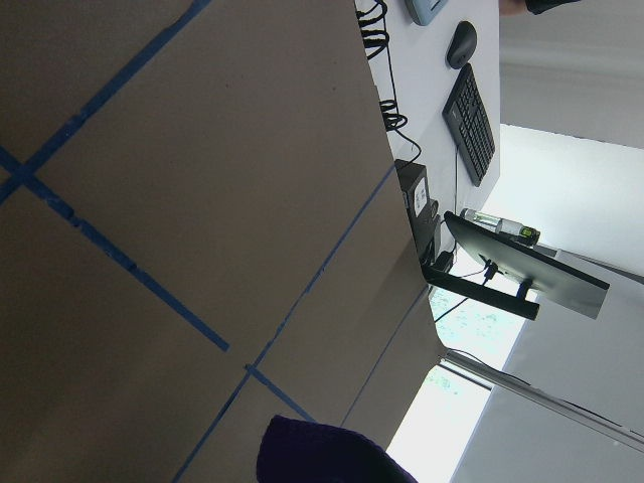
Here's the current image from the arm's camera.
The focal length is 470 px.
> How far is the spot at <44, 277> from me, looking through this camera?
It's roughly 36 cm from the lens.
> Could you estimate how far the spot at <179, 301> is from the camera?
49 cm from the camera.
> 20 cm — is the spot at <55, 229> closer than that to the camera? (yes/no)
No.
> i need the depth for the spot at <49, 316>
Close to 38 cm.
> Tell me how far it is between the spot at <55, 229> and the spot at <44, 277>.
They're about 4 cm apart.
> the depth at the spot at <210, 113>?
Close to 44 cm.
